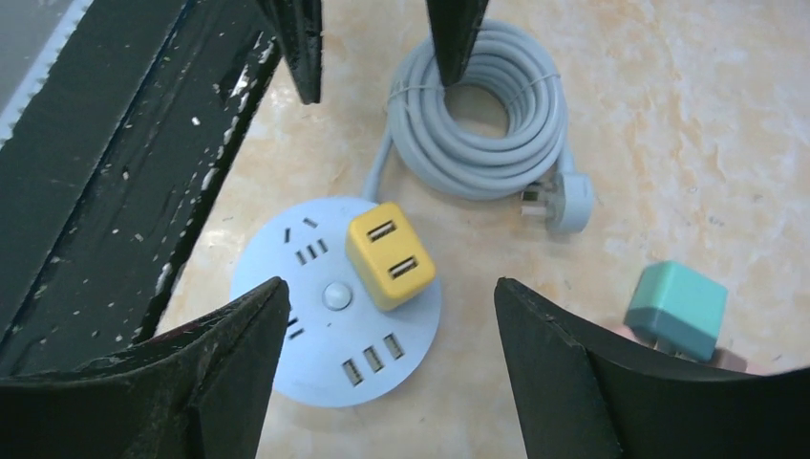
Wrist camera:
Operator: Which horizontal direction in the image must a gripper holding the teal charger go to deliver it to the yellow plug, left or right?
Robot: left
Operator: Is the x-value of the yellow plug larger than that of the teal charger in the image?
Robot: no
